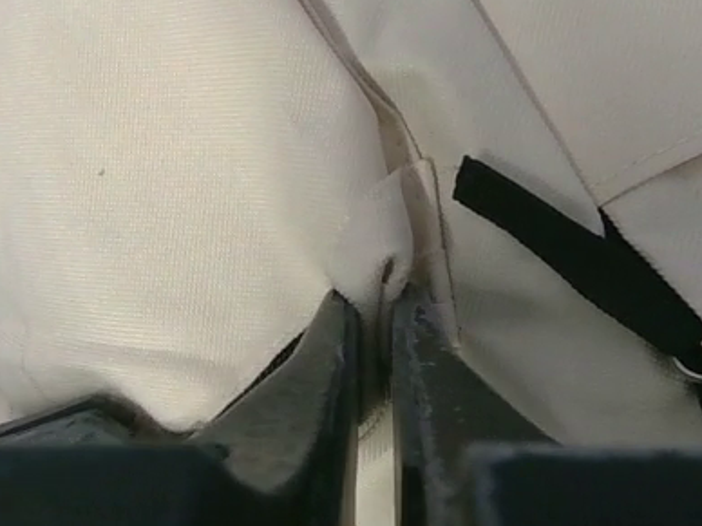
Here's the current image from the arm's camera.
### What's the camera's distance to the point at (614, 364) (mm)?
173 mm

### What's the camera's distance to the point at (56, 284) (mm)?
187 mm

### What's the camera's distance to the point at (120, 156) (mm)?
177 mm

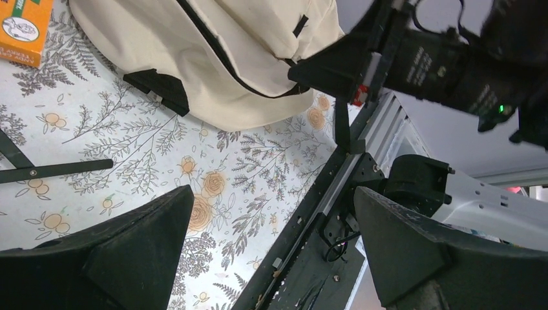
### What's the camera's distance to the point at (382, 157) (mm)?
564 mm

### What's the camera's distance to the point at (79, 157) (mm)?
263 mm

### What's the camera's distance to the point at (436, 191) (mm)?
349 mm

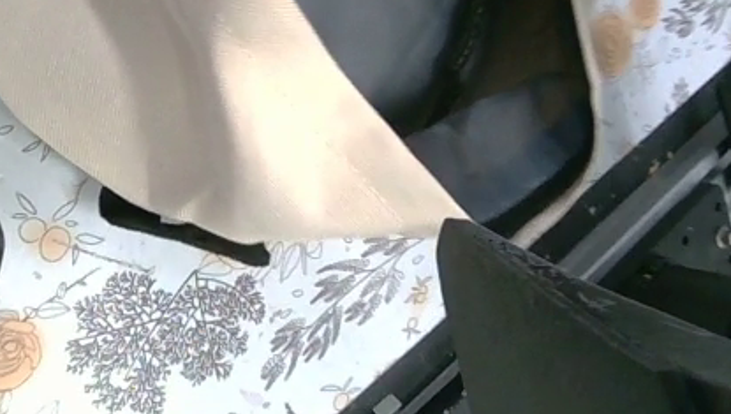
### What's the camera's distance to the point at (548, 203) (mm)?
319 mm

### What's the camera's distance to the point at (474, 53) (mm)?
366 mm

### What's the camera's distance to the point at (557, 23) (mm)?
352 mm

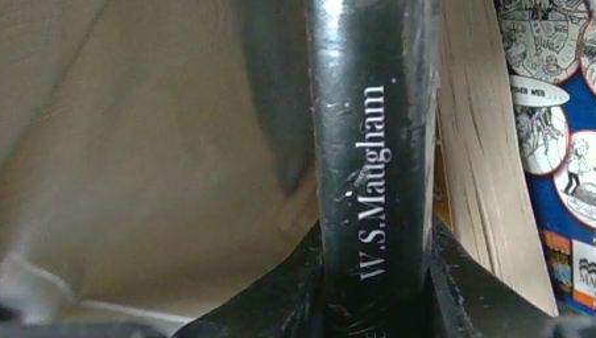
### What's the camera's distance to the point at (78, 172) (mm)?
173 mm

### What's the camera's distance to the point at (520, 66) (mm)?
216 mm

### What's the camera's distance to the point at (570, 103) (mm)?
196 mm

